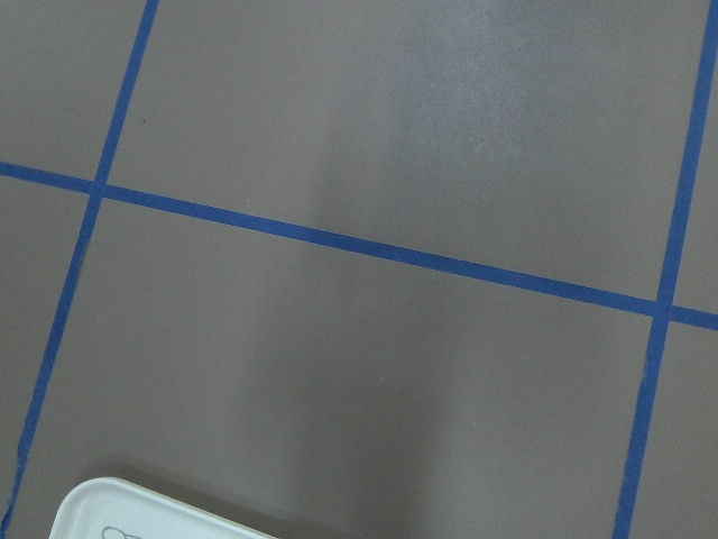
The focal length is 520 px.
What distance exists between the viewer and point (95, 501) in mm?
358

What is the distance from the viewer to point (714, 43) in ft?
1.15

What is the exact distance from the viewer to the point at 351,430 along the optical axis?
349 mm

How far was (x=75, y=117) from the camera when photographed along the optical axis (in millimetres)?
394

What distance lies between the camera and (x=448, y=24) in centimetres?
37.0

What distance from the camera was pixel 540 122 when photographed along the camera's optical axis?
356mm

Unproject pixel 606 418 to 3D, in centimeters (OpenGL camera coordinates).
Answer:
(15.9, -9.7, -33.3)

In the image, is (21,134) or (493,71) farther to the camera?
(21,134)

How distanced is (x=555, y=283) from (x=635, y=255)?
55 millimetres

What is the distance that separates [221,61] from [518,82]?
21.7cm

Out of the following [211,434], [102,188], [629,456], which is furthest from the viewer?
[102,188]

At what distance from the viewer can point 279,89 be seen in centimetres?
37.9

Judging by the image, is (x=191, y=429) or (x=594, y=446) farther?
(x=191, y=429)

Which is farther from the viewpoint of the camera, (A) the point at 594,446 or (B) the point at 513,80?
(B) the point at 513,80

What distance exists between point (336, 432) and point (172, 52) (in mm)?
305

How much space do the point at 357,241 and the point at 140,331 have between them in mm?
169

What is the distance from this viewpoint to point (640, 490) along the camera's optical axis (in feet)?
1.07

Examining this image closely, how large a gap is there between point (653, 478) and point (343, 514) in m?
0.20

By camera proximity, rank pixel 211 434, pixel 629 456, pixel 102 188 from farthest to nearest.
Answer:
pixel 102 188 → pixel 211 434 → pixel 629 456

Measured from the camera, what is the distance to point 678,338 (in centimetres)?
33.3

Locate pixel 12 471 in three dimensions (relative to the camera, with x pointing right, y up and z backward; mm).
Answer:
(-250, -147, -371)

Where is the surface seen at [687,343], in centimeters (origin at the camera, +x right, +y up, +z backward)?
(21.1, -4.9, -33.2)

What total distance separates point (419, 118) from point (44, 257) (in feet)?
0.97
